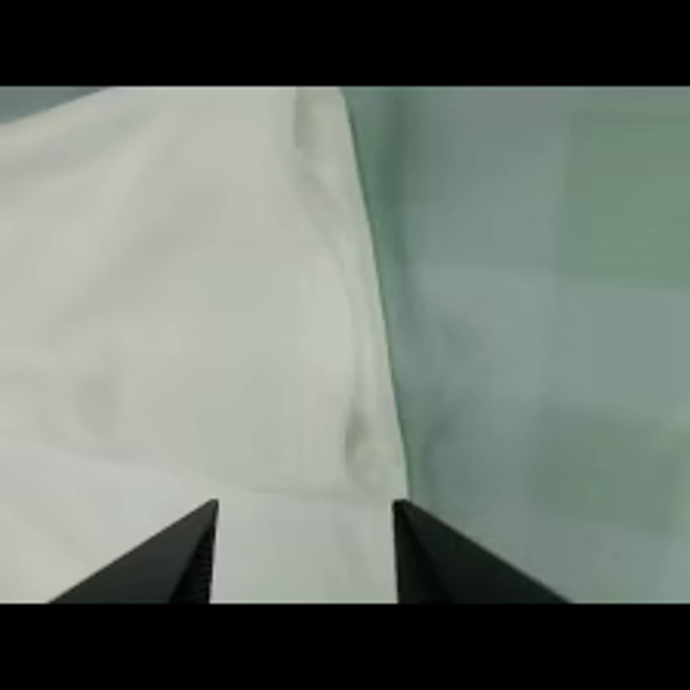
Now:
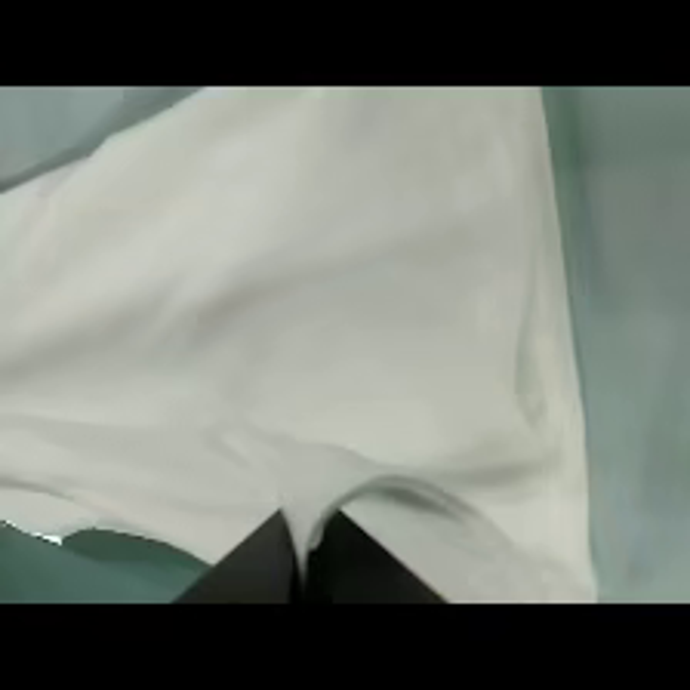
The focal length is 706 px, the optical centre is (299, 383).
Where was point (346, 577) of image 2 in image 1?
on the gripper
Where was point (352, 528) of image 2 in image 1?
on the gripper
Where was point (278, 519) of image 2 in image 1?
on the gripper
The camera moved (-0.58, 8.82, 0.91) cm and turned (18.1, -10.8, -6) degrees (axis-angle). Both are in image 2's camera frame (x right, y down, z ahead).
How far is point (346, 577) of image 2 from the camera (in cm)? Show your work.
Same point in image 1: it moves with the camera, so can't triangulate
Estimated depth: about 14.5 cm
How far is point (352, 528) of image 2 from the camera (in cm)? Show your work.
Same point in image 1: it moves with the camera, so can't triangulate
Estimated depth: about 17.4 cm
